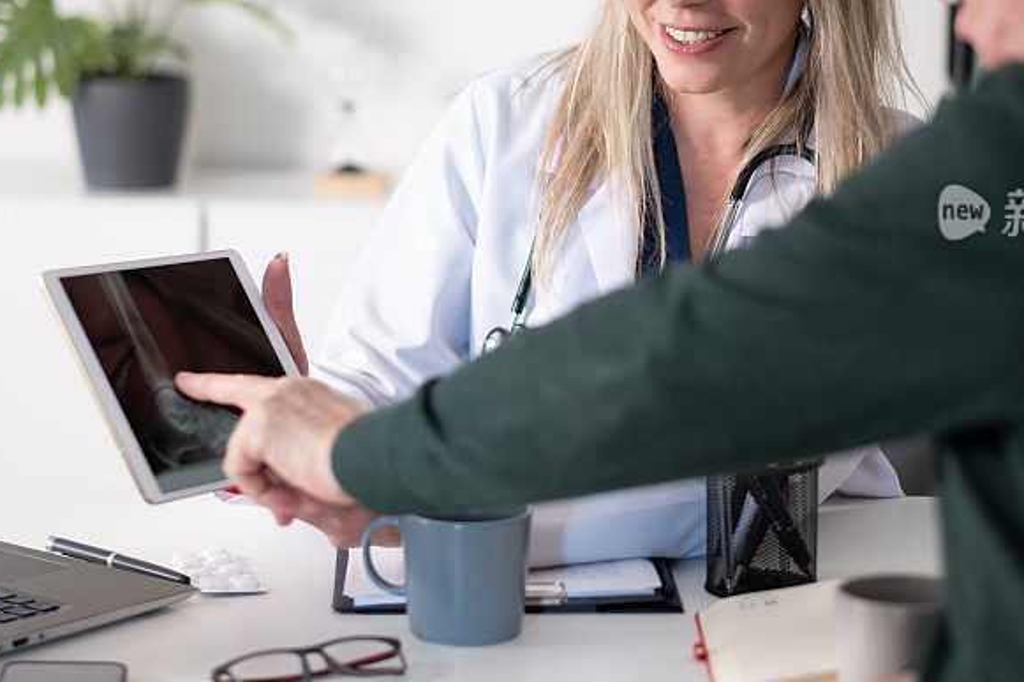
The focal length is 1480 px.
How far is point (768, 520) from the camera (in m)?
1.443
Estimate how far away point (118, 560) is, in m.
1.474
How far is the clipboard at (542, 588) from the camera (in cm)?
140.3
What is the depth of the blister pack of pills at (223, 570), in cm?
146.7
